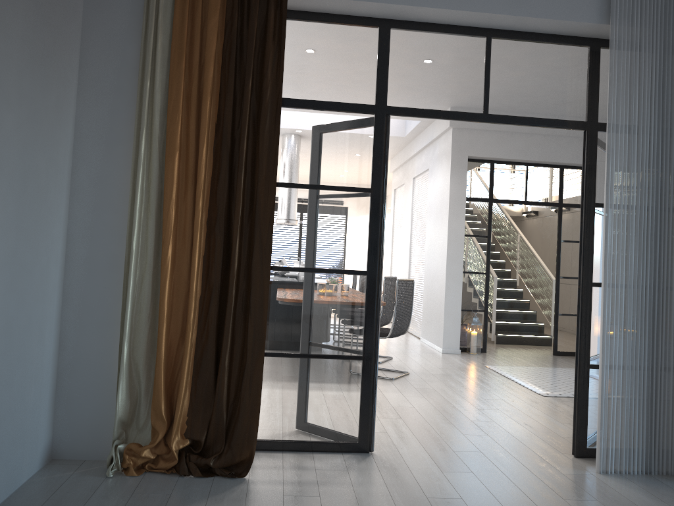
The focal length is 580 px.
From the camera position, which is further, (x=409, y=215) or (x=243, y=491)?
(x=409, y=215)

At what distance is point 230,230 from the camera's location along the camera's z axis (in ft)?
10.7

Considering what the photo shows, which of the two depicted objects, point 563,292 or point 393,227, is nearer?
point 563,292

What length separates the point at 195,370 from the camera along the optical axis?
318 centimetres

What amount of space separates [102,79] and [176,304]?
1.34 metres

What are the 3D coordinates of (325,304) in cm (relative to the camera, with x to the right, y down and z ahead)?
(-7, 41, 359)

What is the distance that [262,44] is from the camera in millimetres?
3299

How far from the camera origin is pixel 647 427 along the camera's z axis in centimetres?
348

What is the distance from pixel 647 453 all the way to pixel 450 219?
4.76 m

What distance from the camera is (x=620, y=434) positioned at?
347 centimetres

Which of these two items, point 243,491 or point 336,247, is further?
point 336,247

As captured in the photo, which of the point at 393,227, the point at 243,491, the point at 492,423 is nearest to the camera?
the point at 243,491

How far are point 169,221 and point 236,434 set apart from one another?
3.90 feet

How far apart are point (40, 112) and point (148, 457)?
183 centimetres

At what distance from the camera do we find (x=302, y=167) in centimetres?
360

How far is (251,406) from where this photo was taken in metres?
3.08

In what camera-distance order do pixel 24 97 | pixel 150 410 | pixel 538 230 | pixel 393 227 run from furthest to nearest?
1. pixel 538 230
2. pixel 393 227
3. pixel 150 410
4. pixel 24 97

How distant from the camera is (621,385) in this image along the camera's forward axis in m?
3.47

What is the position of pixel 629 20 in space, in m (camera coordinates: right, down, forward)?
(1.79, -1.33, 3.57)

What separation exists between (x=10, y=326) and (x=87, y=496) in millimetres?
873

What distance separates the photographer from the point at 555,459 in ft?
11.9

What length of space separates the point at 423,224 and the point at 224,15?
6560 millimetres

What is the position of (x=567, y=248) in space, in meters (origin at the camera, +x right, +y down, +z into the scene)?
(3.28, 0.16, 8.31)
